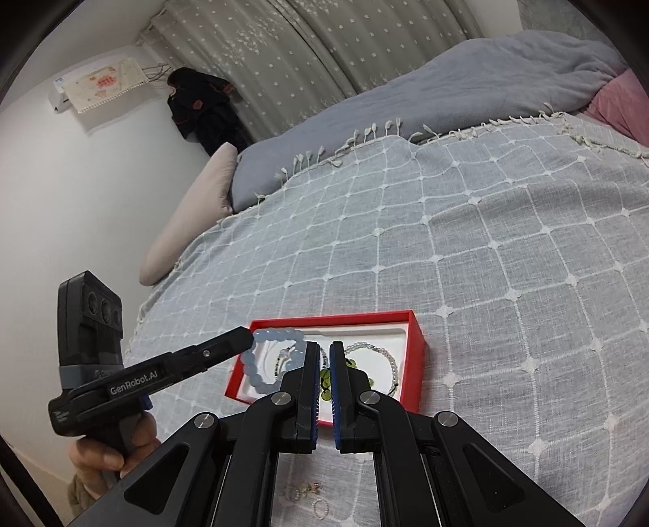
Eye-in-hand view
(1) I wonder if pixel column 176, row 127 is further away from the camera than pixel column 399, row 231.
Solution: yes
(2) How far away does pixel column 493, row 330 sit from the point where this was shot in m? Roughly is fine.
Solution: 0.18
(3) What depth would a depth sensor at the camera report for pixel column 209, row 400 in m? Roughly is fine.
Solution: 0.31
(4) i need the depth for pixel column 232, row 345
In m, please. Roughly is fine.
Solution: 0.17
